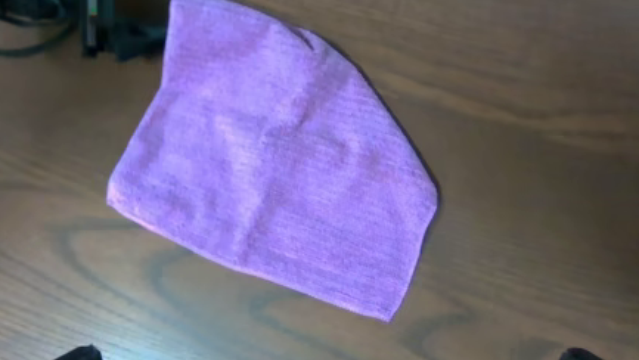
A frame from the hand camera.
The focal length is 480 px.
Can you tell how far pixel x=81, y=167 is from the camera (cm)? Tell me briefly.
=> Pixel x=81, y=167 is at a depth of 45.7 centimetres.
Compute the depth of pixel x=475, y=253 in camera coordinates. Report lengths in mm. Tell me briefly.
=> The distance between the lens and pixel x=475, y=253 is 415 millimetres.
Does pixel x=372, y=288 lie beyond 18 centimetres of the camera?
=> yes
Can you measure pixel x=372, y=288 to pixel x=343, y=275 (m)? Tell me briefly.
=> Pixel x=372, y=288 and pixel x=343, y=275 are 0.028 metres apart.
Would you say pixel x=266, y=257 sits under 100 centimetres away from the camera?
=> yes
